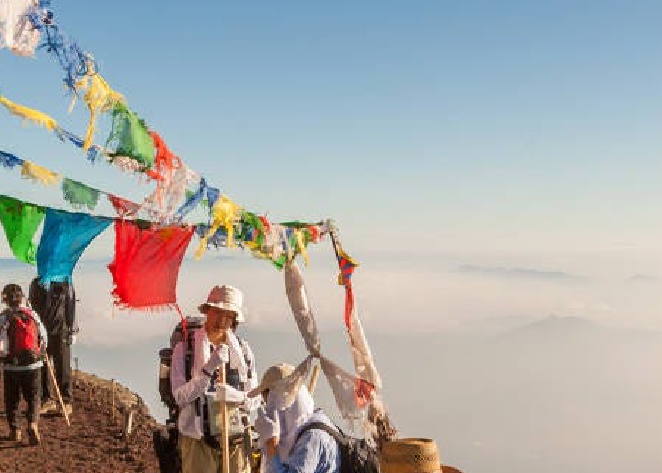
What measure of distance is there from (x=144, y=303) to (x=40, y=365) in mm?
3019

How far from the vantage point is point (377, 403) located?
6.16 metres

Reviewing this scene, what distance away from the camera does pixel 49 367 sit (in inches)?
499

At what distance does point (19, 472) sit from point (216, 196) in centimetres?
440

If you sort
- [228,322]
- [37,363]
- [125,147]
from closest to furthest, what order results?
1. [228,322]
2. [125,147]
3. [37,363]

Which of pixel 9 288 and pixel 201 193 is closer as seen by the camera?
pixel 201 193

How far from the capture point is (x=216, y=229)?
28.4ft

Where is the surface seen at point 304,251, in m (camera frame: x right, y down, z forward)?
(-0.29, 0.17, 9.04)

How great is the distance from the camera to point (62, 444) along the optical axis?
439 inches

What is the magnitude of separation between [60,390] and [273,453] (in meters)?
8.48

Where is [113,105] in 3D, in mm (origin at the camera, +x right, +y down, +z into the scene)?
(-1902, -1149, 7318)

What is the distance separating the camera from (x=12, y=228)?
320 inches

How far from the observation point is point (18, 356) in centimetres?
1020

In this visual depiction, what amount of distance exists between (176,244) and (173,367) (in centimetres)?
244

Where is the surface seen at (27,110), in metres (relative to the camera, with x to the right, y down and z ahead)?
(-2.88, -1.19, 7.87)

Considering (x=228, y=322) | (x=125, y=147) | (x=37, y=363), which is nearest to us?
(x=228, y=322)

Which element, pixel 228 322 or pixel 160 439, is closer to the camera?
pixel 228 322

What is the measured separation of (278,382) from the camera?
5450 mm

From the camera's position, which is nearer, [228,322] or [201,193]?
[228,322]

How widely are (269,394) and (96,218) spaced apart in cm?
355

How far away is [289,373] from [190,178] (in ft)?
10.9

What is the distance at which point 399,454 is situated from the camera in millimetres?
3954

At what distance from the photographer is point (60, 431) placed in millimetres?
11884
